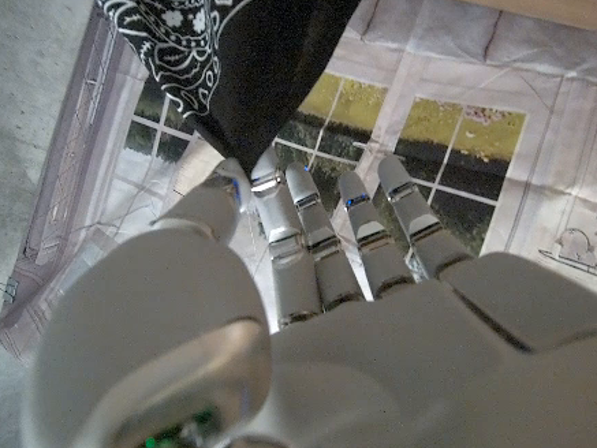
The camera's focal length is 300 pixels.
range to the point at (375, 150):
45.8 centimeters
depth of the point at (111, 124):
68.1 centimeters
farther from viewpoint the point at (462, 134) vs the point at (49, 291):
The point at (49, 291)
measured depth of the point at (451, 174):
40.4 centimeters
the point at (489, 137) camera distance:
40.3 centimeters
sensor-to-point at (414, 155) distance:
43.3 centimeters
